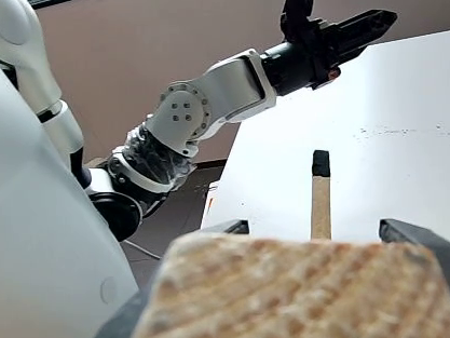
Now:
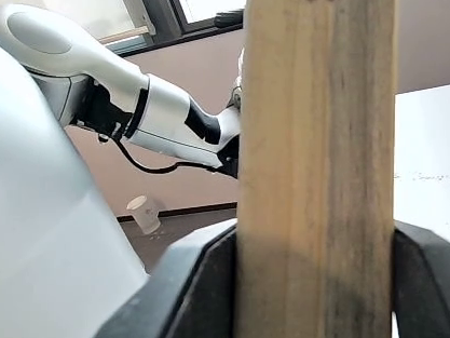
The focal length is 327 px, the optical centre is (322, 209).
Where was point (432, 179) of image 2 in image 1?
[396, 133]
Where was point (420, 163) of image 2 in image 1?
[385, 118]
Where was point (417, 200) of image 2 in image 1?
[381, 154]
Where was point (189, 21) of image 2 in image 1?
out of view
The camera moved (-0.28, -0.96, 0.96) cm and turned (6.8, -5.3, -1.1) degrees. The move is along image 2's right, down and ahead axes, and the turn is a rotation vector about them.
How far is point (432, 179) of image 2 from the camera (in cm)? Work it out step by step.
Match in image 1: (396, 133)
Lens distortion: small
With the camera's turn undone = (396, 133) rotated by (-6.8, 5.3, 1.1) degrees = (428, 173)
Disparity in y = 173 − 179 = -6 px, too small to triangulate
Depth by eye ≈ 52.1 cm
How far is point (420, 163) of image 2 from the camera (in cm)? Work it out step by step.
Match in image 1: (385, 118)
Lens distortion: small
With the camera's turn undone = (385, 118) rotated by (-6.8, 5.3, 1.1) degrees = (416, 159)
Disparity in x = 416 − 420 = -4 px, too small to triangulate
Depth by eye ≈ 57.0 cm
